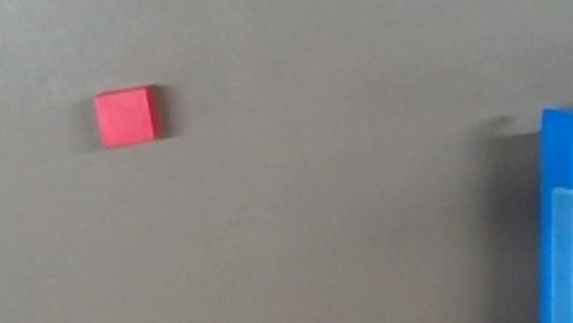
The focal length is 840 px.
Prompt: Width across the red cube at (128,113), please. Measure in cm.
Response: ~4.0cm

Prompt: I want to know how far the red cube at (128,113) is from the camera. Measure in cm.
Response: ~55.7cm

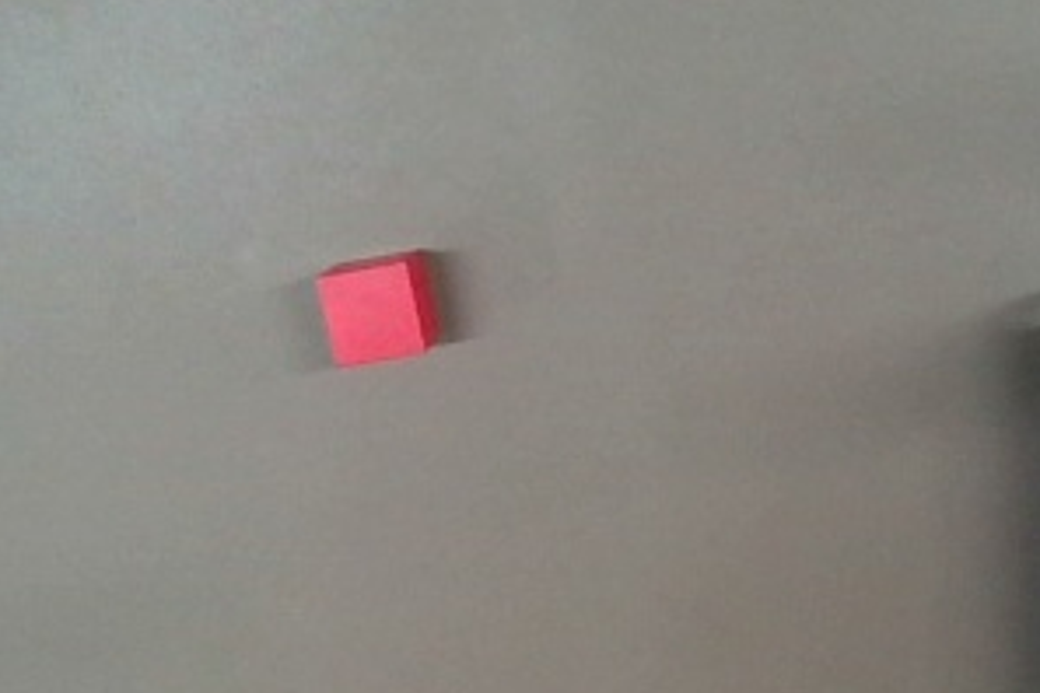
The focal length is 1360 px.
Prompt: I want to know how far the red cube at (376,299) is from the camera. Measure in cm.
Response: ~51.0cm

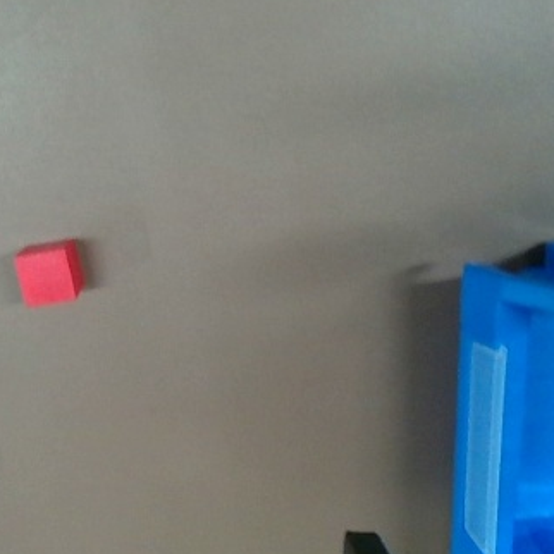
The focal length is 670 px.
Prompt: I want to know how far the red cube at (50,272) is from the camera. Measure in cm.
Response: ~44.1cm

